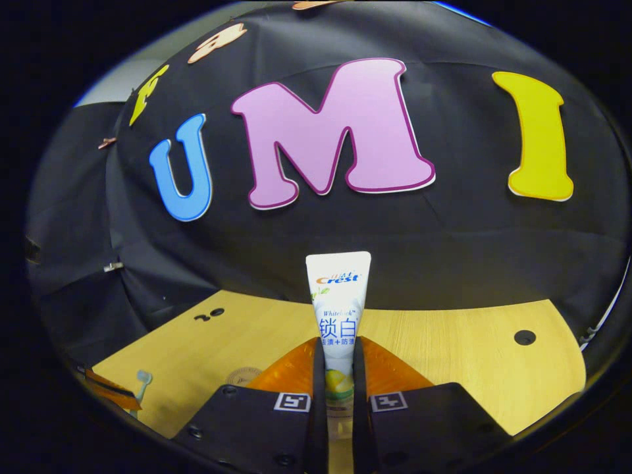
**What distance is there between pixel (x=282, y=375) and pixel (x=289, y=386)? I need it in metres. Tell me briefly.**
Pixel (x=282, y=375) and pixel (x=289, y=386) are 0.011 m apart.

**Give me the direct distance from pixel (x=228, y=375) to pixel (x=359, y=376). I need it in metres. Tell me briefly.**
Straight-line distance, pixel (x=228, y=375) to pixel (x=359, y=376): 0.418 m.

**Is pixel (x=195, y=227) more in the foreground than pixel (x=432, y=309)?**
No.

